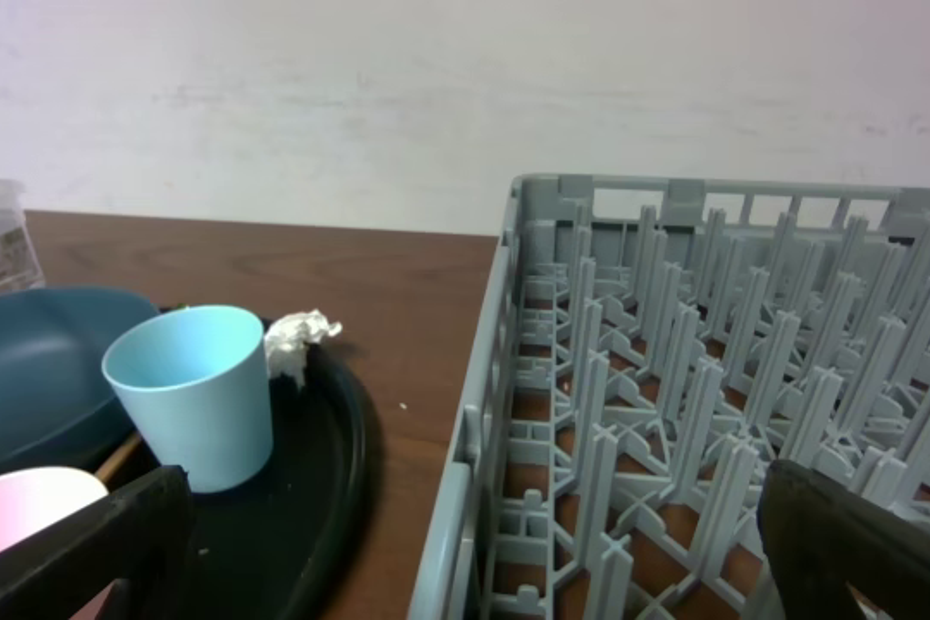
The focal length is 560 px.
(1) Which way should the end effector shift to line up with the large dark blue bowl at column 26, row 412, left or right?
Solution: left
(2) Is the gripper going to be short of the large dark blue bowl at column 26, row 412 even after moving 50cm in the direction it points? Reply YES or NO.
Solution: NO
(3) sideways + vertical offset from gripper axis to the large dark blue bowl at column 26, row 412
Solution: left: 29.6cm; down: 14.2cm
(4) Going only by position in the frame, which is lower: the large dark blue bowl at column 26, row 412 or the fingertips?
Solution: the fingertips
